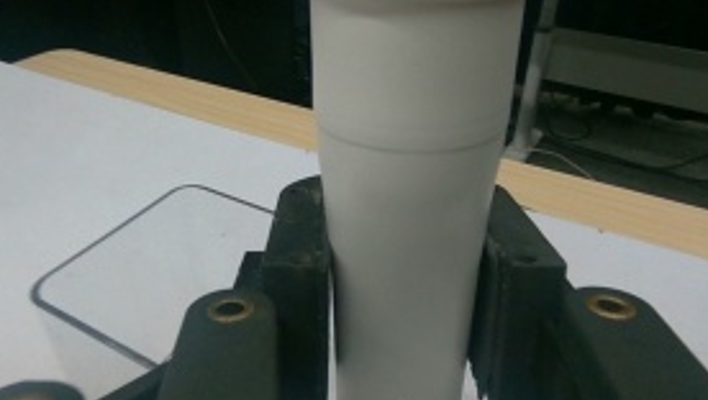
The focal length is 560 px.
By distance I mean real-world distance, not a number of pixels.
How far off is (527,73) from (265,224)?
1.640 metres

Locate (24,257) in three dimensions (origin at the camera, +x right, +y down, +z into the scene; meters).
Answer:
(-0.184, 0.032, 0.305)

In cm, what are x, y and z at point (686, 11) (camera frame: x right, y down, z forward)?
(92.7, -52.7, 155.9)

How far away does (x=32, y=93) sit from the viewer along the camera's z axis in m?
0.494

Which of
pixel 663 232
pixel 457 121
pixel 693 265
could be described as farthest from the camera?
pixel 663 232

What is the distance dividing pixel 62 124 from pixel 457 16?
457 mm

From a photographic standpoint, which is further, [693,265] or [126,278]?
[693,265]

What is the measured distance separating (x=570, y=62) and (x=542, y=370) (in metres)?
1.761

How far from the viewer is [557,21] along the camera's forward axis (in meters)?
1.716

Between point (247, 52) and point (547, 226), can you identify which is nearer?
point (547, 226)

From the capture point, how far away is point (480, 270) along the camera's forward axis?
84 millimetres

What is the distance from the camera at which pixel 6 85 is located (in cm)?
50.7

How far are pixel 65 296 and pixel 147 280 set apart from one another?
1.16 inches

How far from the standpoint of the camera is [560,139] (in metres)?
1.907

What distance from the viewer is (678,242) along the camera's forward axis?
0.370 m

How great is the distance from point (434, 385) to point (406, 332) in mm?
12

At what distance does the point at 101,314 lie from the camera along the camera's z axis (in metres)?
0.161

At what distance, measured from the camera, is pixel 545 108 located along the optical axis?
2.104 m

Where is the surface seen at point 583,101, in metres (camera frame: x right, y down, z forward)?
(0.847, -0.366, 2.070)

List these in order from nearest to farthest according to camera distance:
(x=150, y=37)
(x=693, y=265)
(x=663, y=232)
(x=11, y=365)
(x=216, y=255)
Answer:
(x=216, y=255)
(x=11, y=365)
(x=693, y=265)
(x=663, y=232)
(x=150, y=37)

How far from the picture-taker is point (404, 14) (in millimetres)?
61

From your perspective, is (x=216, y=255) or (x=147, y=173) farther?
(x=147, y=173)

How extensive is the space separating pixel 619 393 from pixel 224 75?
68.58 inches
